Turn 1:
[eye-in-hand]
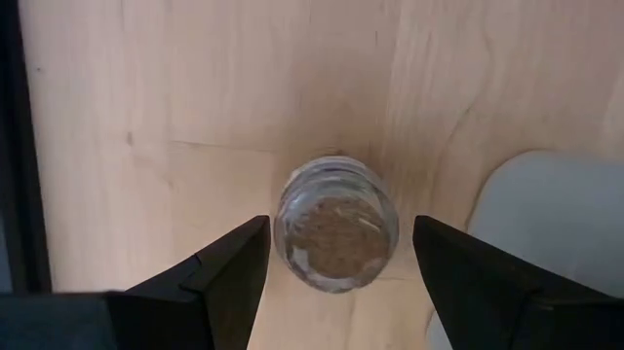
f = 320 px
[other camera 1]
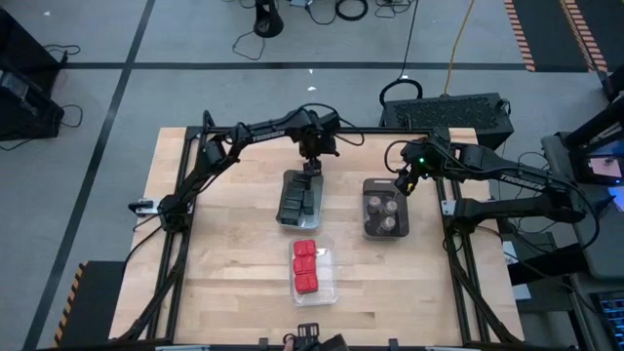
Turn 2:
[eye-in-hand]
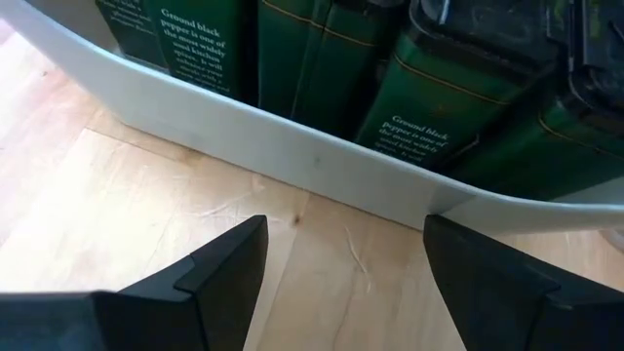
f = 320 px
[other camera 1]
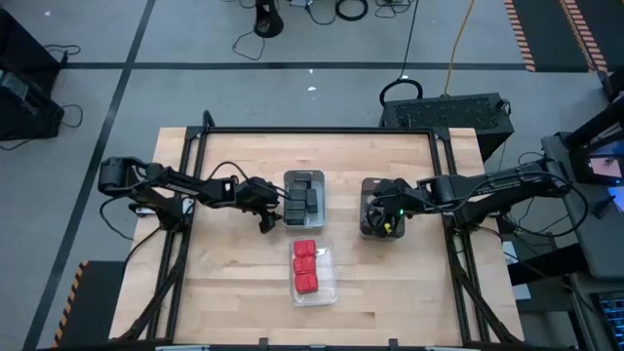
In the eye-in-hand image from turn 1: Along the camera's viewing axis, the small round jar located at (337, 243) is 9.8 cm out.
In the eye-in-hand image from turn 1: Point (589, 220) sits 14.3 cm from the camera.
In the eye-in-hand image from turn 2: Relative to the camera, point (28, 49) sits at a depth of 12.8 cm.
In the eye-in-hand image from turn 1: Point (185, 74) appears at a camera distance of 13.4 cm.
